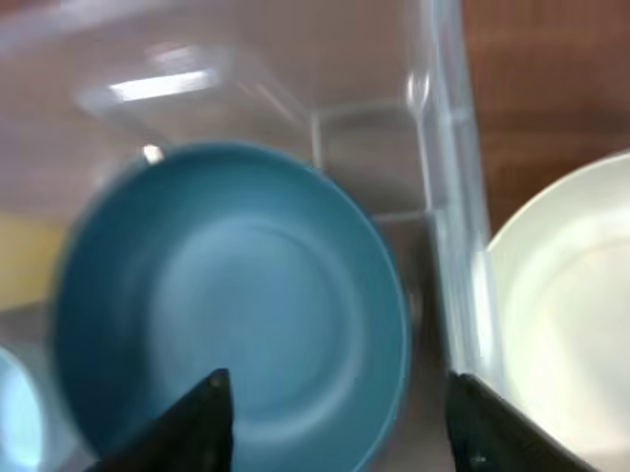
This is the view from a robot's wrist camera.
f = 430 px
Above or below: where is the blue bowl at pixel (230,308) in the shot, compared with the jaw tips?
Above.
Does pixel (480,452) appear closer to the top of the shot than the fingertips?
No.
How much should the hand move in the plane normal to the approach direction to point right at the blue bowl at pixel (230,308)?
7.5 centimeters to the left, 8.0 centimeters down.
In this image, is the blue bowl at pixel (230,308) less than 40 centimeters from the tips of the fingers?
Yes.
